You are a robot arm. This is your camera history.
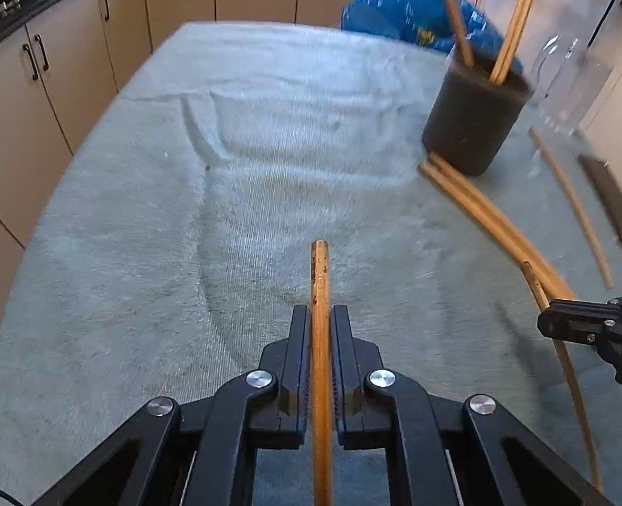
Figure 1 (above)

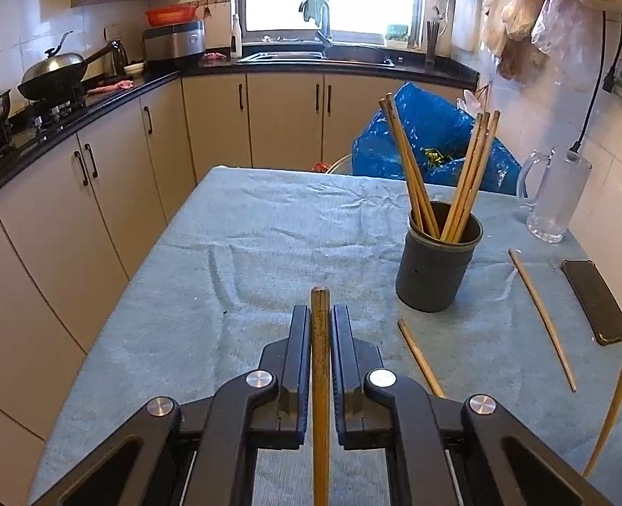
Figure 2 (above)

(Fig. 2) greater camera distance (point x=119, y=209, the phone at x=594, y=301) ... point x=119, y=209
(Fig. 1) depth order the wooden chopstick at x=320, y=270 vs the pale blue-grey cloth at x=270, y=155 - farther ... pale blue-grey cloth
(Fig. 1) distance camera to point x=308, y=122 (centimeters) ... 27.9
